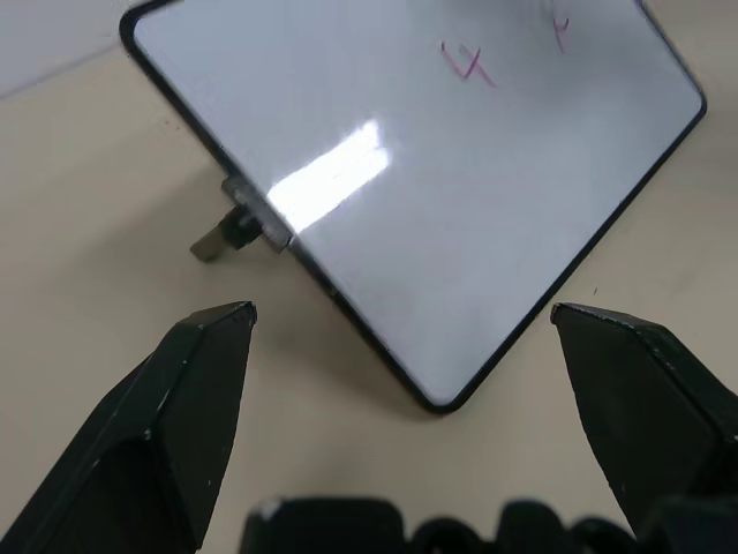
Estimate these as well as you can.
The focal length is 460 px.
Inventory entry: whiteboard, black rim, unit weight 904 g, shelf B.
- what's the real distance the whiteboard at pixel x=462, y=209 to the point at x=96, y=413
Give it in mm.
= 167
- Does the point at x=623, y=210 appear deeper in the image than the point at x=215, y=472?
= yes
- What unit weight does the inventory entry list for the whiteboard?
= The entry lists a unit weight of 904 g.
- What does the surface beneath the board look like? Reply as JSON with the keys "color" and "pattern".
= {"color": "beige", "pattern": "plain"}
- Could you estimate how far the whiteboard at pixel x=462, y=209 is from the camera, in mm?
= 201
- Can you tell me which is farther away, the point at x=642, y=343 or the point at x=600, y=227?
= point at x=600, y=227
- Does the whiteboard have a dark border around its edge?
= Yes, the whiteboard has a black border.
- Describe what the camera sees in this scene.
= A whiteboard with a black rim and rounded corners lies at an angle on a beige surface, with a few pinkish-red marks near its top and a bright reflection of light on it. A small dark piece with a stubby end is attached to its left edge. Two dark gripper fingers reach in from the lower left and lower right.
